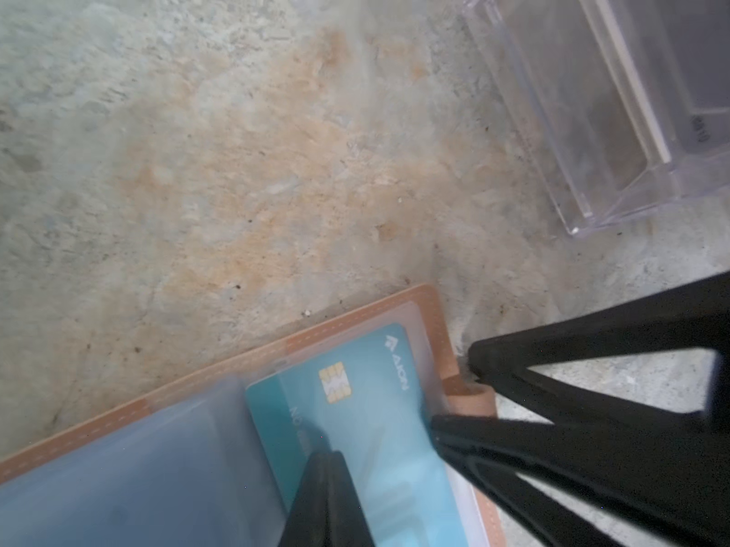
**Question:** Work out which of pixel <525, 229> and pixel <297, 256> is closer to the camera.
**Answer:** pixel <297, 256>

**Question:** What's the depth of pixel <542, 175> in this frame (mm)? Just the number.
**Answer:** 139

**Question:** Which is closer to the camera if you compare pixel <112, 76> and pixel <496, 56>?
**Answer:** pixel <112, 76>

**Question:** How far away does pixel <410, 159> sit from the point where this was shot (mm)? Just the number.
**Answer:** 117

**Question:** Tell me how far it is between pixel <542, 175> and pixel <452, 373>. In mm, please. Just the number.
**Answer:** 87

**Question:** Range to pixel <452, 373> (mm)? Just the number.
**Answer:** 113

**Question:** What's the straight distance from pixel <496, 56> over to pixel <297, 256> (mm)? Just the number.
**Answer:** 109

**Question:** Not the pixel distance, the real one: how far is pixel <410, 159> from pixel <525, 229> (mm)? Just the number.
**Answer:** 57

